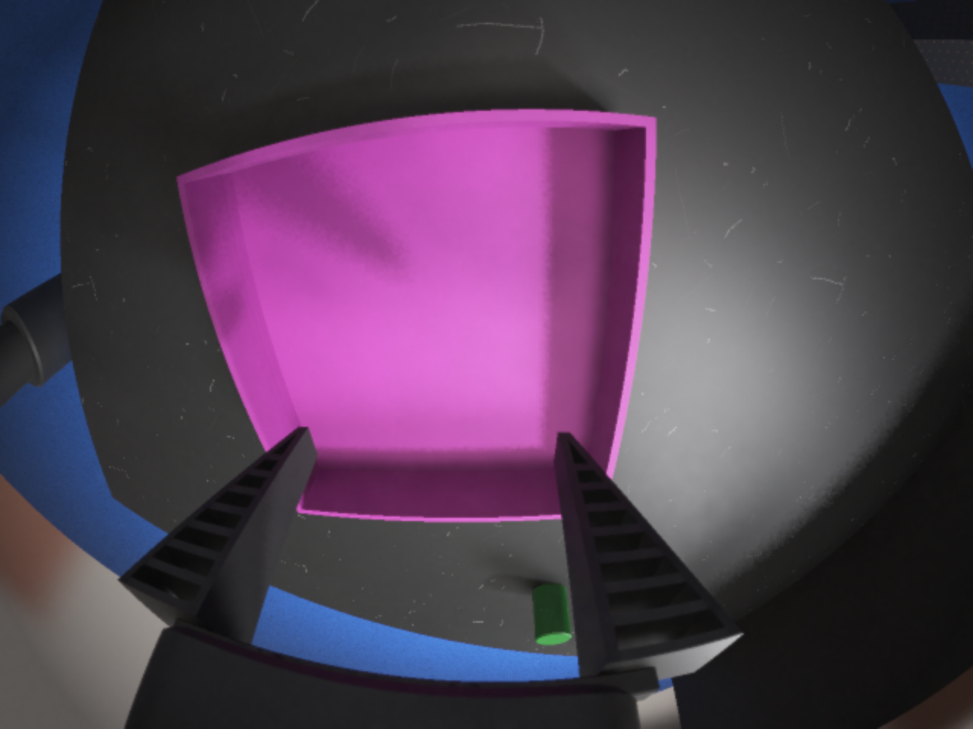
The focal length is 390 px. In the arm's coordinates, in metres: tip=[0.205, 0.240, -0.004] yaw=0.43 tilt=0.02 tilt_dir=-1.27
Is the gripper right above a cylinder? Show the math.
Cylinder: at (551, 614)
Where the gripper would land: (449, 344)
Offset right in the image ~ 0.074 m
Offset up in the image ~ -0.249 m
Image right, in the arm's axes = (cos(yaw), sin(yaw)) = (cos(0.43), sin(0.43)) = (0.909, 0.417)
Image up, in the arm's axes = (-sin(yaw), cos(yaw)) = (-0.417, 0.909)
Move = offset right * image right + offset up * image up = 0.074 * (0.909, 0.417) + (-0.249) * (-0.417, 0.909) = (0.171, -0.195) m
Target = tip + move = (0.205, 0.240) + (0.171, -0.195) = (0.376, 0.045) m
Length of the move = sqrt(0.171**2 + (-0.195)**2) = 0.259 m
Lined up (within 0.02 m)? 0.259 >= 0.02, so no
